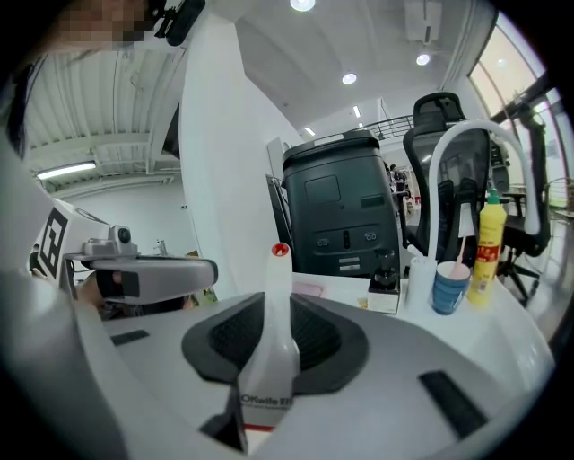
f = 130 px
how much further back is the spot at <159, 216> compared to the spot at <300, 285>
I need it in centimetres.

241.0 centimetres.

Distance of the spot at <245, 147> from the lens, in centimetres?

44.4 centimetres.

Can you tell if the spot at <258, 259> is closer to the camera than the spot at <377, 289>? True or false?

False.

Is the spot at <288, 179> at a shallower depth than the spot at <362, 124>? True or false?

True.

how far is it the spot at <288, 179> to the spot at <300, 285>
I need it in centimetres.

54.0 centimetres.

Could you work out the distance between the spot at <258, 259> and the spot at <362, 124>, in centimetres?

683.9 centimetres.

